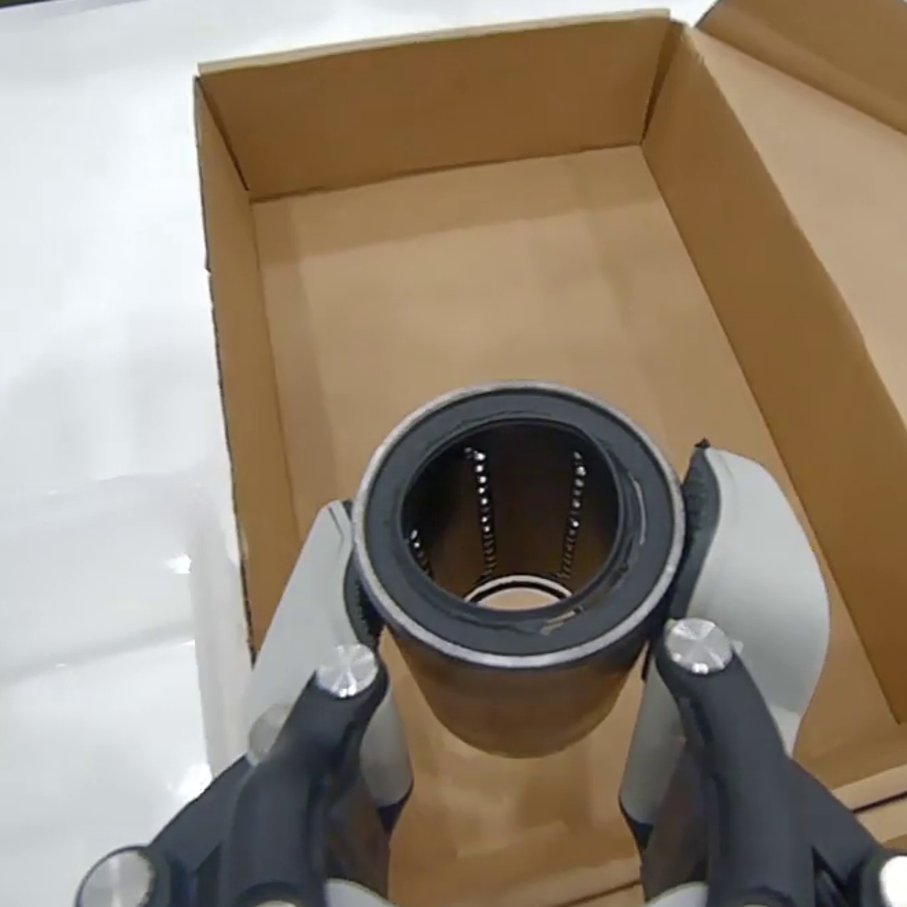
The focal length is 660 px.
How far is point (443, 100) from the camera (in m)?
0.30
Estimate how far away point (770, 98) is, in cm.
29.2
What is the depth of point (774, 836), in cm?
6.7
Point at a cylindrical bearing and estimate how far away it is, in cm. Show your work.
Pixel: (515, 655)
Edges: (393, 633), (677, 476)
Apparent size = √((677 - 393)² + (633 - 476)²) = 325 px
Physical size ≈ 5.2 cm
Depth = focal length × physical size / apparent size = 660 × 5.2 / 325 = 10.6 cm
